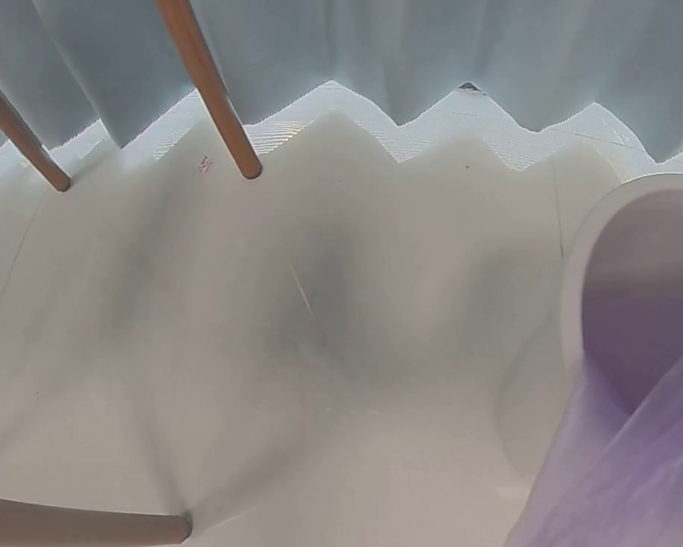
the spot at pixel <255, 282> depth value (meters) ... 0.47
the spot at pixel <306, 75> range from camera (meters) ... 0.55
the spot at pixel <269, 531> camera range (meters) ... 0.33
